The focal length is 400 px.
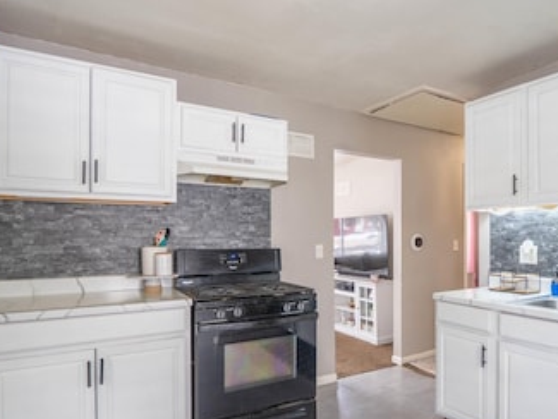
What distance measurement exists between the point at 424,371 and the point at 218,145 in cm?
283

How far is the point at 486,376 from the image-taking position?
2.23 meters

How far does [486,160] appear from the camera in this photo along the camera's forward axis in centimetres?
265

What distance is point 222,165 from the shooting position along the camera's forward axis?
2867 mm

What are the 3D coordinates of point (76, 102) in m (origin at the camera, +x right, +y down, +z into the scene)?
(-1.13, -0.61, 2.56)

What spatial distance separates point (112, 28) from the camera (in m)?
2.60

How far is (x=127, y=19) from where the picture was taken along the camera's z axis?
2.48 metres

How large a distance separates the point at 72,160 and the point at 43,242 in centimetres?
58

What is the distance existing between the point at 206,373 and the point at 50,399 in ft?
2.48

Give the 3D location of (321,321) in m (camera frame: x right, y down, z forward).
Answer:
(0.42, 1.02, 3.52)

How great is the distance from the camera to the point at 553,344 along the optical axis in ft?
6.16

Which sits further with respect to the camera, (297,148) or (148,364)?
(297,148)

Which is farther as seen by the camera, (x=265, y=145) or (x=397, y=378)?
(x=397, y=378)

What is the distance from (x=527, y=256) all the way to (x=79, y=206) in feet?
10.1

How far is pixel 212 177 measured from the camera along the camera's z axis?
9.81 ft

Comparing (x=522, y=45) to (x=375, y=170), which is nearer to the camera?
(x=522, y=45)

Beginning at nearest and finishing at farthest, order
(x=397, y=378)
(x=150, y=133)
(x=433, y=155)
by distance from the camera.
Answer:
(x=150, y=133), (x=397, y=378), (x=433, y=155)

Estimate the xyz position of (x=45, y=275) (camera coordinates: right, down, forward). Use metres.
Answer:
(-1.40, 0.42, 2.70)

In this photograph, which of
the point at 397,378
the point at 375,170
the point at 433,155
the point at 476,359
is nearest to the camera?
the point at 476,359

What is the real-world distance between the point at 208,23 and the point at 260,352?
1.99 meters

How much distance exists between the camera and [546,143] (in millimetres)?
2284

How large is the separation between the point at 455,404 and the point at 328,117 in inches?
101

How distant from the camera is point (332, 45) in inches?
102
